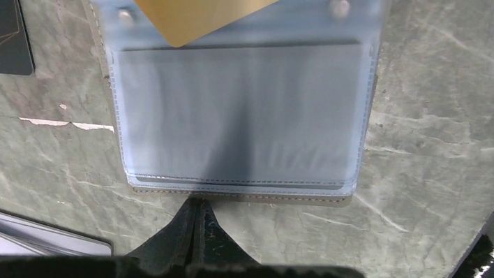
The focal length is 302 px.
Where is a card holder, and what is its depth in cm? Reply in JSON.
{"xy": [238, 118], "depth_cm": 11.2}
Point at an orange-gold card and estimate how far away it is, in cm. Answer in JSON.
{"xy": [196, 17], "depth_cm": 9.4}
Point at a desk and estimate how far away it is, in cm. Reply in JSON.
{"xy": [433, 139], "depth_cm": 11.8}
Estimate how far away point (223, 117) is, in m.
0.113
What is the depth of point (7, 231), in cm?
17.8
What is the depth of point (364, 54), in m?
0.096
